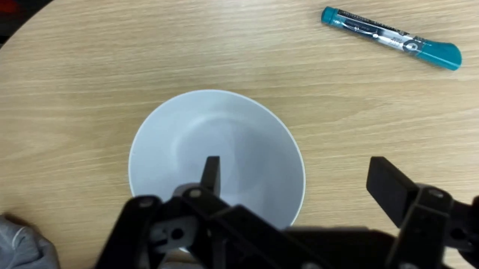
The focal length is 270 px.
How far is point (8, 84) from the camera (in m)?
0.332
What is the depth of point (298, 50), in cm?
28.9
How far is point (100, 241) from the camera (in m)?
0.369
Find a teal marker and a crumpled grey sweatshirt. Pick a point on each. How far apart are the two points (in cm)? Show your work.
Teal marker: pixel (389, 37), depth ≈ 26.5 cm
Crumpled grey sweatshirt: pixel (26, 244), depth ≈ 35.5 cm
Offset across the image ≈ 48.2 cm
Depth offset = 35.5 − 26.5 = 9.0 cm
Straight-line distance = √(offset across the image² + depth offset²) = √(48.2² + 9.0²) = 49.0 cm
